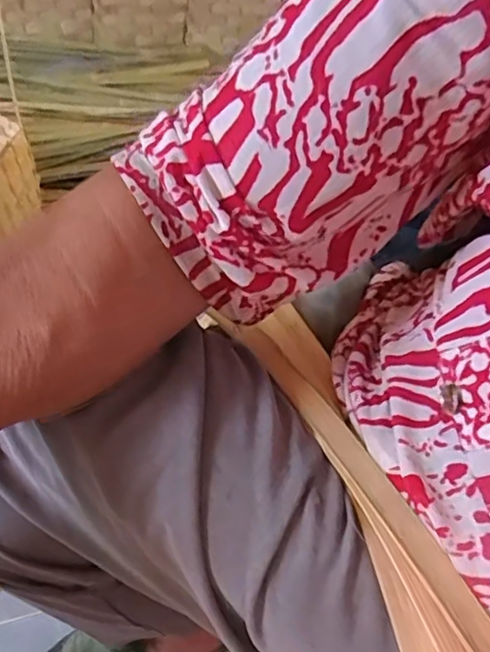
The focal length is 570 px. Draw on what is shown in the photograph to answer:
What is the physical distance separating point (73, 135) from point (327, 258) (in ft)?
3.122

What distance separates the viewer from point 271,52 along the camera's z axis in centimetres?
22.6

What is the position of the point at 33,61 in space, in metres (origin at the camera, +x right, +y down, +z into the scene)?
(-0.418, -0.494, 1.178)

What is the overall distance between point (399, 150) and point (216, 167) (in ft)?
0.211

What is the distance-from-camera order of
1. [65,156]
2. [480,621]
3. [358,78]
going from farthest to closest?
[65,156] > [480,621] > [358,78]

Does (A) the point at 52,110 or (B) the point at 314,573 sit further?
(A) the point at 52,110

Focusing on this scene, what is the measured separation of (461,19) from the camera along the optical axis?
203 mm

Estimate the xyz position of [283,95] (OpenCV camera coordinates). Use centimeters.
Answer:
(1.0, -7.5, 22.3)

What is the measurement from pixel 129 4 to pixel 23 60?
0.772 ft

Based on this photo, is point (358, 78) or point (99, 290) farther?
point (99, 290)

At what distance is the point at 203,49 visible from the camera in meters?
1.292

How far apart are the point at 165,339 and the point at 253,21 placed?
1206mm

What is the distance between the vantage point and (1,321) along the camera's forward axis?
0.727 feet

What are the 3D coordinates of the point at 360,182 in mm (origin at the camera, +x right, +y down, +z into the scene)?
(39, -49, 236)

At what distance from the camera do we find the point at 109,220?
0.791 feet

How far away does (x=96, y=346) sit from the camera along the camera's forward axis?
23.8 cm

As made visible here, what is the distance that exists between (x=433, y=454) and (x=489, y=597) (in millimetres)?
63

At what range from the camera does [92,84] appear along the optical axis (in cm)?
118.5

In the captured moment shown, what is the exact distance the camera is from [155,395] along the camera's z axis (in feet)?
0.881

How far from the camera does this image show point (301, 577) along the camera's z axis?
0.245 m

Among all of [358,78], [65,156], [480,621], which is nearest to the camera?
[358,78]

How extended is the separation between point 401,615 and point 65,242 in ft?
0.697

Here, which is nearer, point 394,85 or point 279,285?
point 394,85
